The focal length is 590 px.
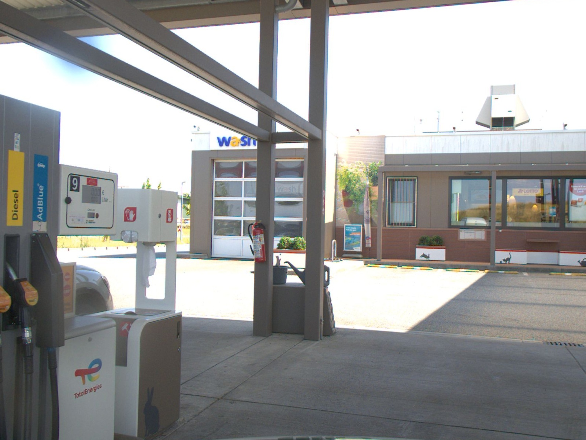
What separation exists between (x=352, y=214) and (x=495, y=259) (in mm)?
5291

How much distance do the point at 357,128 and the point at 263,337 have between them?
1513 cm

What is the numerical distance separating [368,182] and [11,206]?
63.9ft

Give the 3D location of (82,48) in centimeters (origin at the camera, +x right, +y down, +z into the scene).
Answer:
(-141, -110, 397)

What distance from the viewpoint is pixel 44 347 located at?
2864 mm

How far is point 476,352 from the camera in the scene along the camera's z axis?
6.86m

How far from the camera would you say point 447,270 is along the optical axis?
60.9 feet

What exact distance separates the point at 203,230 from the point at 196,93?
16.7m

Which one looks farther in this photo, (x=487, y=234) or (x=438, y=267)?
(x=487, y=234)

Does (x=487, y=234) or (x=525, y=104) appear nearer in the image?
(x=487, y=234)

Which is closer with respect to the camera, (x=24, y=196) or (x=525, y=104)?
(x=24, y=196)

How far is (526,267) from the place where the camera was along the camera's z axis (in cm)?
1865

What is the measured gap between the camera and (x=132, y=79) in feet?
15.1

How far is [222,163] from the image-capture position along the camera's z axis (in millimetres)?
24485

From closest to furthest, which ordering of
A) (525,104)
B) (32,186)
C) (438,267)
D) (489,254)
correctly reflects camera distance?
(32,186)
(438,267)
(489,254)
(525,104)

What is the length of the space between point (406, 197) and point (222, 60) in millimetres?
20319

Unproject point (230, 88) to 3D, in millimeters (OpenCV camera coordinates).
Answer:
(-518, -1037, 4880)

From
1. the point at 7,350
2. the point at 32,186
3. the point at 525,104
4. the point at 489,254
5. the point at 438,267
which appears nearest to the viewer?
the point at 7,350

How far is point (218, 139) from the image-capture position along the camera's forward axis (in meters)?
21.8

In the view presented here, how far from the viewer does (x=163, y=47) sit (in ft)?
12.5

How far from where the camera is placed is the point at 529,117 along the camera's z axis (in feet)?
74.6

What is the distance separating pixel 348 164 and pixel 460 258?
17.0 ft

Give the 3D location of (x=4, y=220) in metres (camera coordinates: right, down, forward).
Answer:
(-1.30, 0.00, 2.66)
